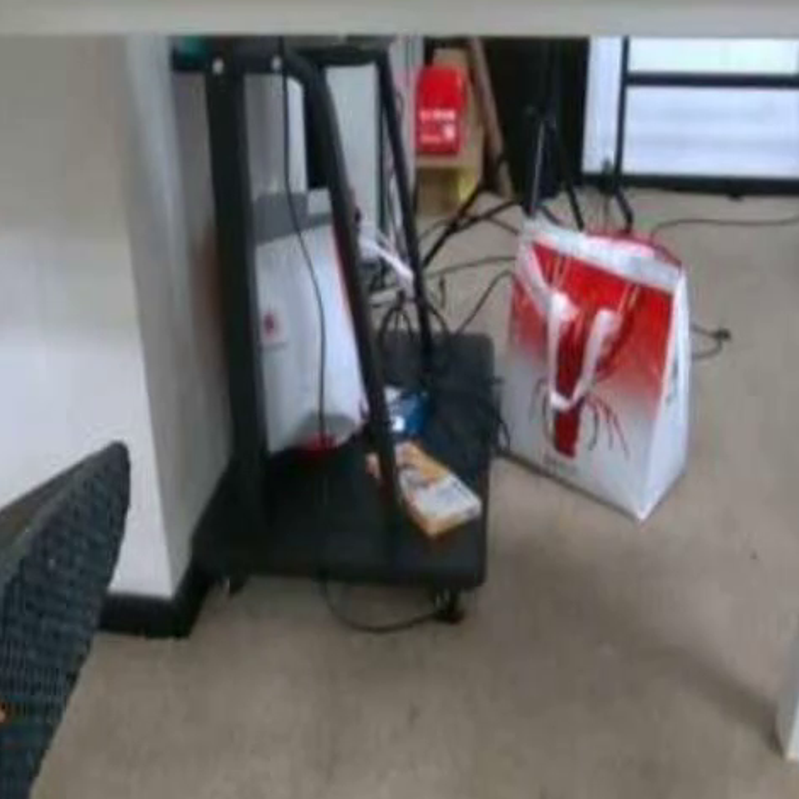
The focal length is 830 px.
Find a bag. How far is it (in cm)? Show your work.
Position in the image: (599, 349)
Edges: (507, 362), (688, 379)
Size in the image = sqrt((688 - 507)**2 + (379 - 362)**2) = 182 px
Actual size ~ 30.9 cm
Depth = focal length * actual size / size in the image = 830 * 30.9 / 182 = 140.9 cm
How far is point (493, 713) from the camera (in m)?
1.045
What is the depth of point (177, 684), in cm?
109.0
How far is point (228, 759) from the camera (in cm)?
99.7
